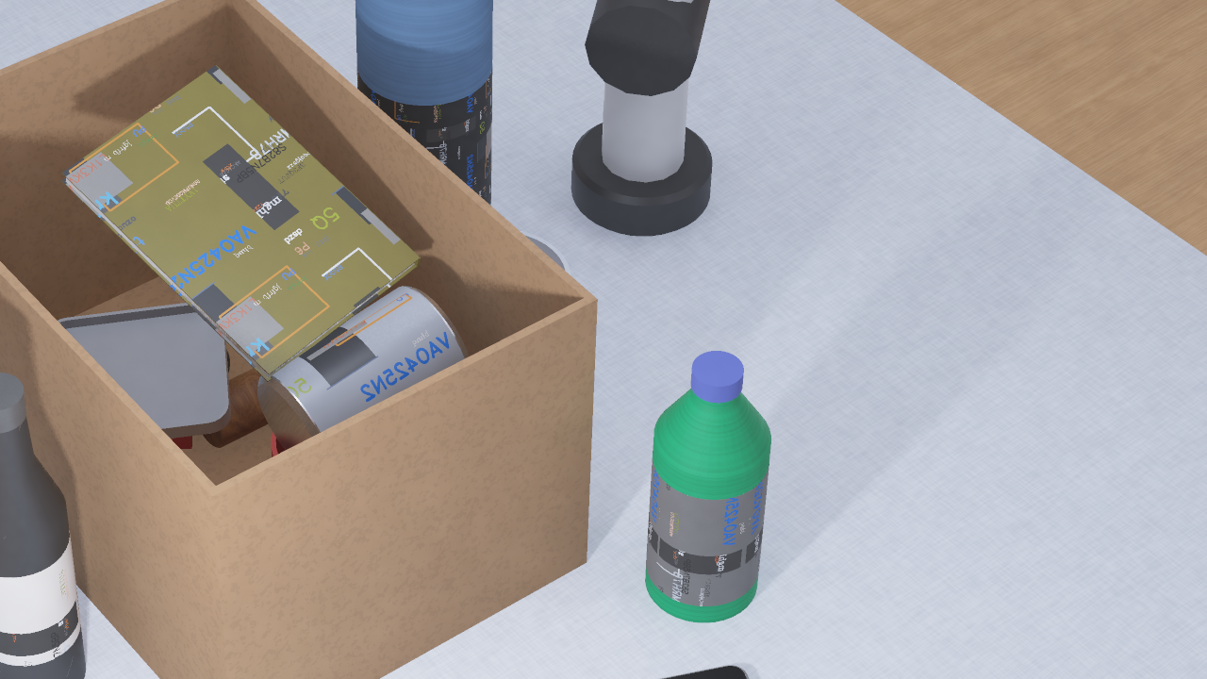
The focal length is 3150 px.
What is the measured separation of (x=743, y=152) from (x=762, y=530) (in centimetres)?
42.3

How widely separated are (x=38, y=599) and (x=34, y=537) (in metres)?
0.048

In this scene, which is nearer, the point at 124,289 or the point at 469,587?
the point at 469,587

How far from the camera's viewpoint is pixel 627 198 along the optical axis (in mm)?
2142

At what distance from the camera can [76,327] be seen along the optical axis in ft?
6.594

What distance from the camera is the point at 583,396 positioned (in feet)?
6.028

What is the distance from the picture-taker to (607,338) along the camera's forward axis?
2090 mm

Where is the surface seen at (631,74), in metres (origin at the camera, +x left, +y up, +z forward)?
(-0.018, 0.174, 2.076)

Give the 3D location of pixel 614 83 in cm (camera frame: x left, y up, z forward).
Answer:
(-0.7, 16.9, 208.4)

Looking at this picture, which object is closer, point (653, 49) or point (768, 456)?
point (768, 456)

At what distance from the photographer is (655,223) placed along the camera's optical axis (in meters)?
2.153

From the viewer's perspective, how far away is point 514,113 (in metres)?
2.258

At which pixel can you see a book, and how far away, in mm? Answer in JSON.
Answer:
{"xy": [240, 221], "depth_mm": 1881}

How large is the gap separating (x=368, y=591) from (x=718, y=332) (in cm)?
38.7

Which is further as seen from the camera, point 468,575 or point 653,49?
point 653,49

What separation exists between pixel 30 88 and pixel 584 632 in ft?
1.567

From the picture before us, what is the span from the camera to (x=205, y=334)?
2.003 meters

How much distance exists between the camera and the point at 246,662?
177.3 cm
